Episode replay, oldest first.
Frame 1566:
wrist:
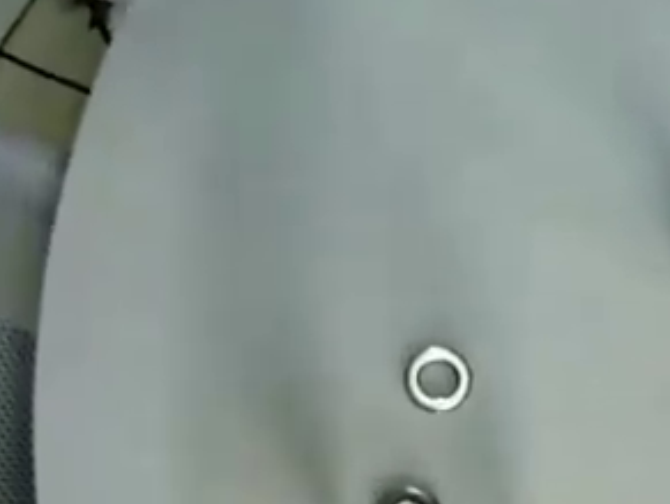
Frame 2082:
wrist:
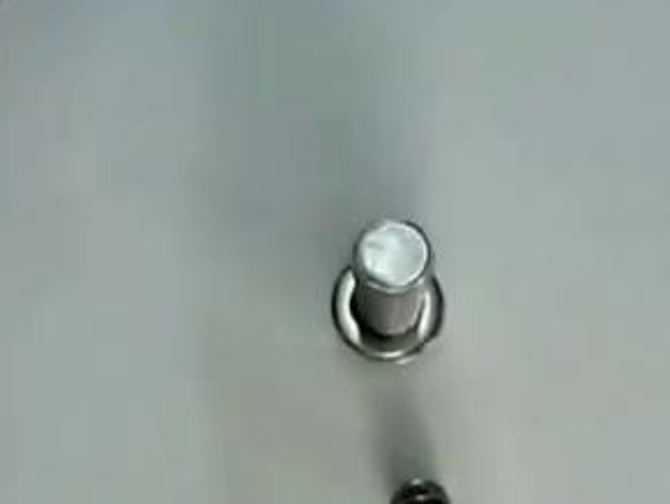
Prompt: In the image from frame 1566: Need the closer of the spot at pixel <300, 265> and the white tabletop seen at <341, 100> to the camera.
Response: the spot at pixel <300, 265>

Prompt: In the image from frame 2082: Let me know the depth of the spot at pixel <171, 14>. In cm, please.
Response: 23.9 centimetres

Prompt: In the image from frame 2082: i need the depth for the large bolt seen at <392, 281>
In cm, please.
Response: 10.7 centimetres

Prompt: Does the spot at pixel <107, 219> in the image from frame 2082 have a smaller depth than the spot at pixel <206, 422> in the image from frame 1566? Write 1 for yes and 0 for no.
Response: 0

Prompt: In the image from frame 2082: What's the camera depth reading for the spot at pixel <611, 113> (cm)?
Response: 19.5 centimetres

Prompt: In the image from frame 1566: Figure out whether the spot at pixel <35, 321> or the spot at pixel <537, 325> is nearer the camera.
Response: the spot at pixel <537, 325>

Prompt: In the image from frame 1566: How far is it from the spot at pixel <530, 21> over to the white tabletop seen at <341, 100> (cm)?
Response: 10.2 centimetres

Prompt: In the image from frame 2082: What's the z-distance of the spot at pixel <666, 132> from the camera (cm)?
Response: 19.0 centimetres

